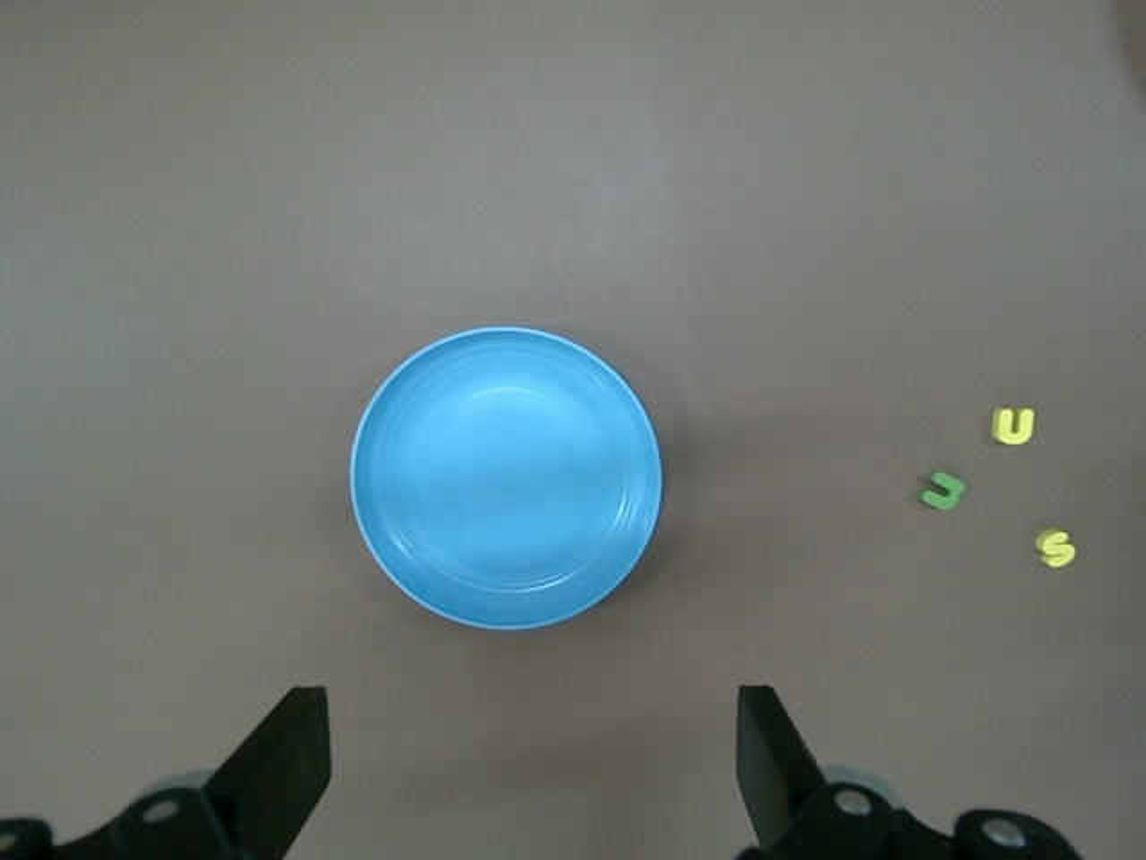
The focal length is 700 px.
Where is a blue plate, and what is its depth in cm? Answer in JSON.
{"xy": [507, 461], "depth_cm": 46.0}
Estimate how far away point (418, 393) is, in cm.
44.7
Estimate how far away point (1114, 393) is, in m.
0.47
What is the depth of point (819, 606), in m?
0.49
